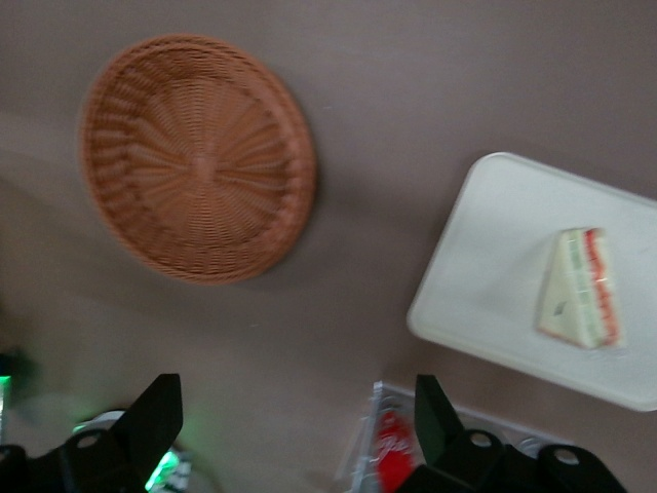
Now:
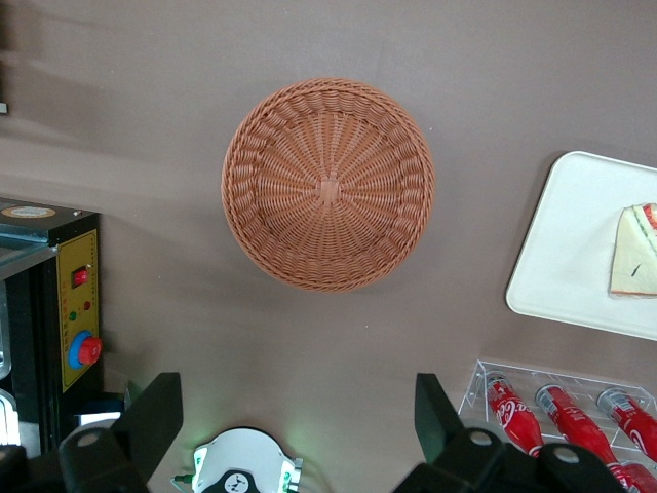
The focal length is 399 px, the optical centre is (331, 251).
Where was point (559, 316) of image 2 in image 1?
[474, 348]
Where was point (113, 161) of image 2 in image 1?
out of view
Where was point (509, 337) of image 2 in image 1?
[414, 362]
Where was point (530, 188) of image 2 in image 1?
[444, 192]
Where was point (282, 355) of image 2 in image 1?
[166, 343]
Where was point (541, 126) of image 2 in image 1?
[461, 117]
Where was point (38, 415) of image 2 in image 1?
out of view
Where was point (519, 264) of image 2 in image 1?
[428, 280]
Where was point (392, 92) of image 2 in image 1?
[282, 60]
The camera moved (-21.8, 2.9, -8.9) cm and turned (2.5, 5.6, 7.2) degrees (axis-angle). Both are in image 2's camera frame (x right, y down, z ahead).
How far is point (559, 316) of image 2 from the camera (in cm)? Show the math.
Match in image 1: (474, 348)
Lens distortion: small
Without the rotation = (474, 348) rotated by (-2.5, -5.6, -7.2) degrees = (444, 347)
Parallax in x = 444 - 559 = -115 px
Pixels from centre = 444 - 331 = 113 px
Depth = (focal length × move right - pixels from centre × move ahead) / parallax = (399 × (-21.8) - 113 × (-8.9)) / (-115) = (-8698.2 - (-1005.7)) / (-115) = -7692.5 / (-115) = 66.9 cm
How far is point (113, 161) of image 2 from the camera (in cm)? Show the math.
Match in image 1: out of view, so can't triangulate
Estimated depth ≈ 59.0 cm
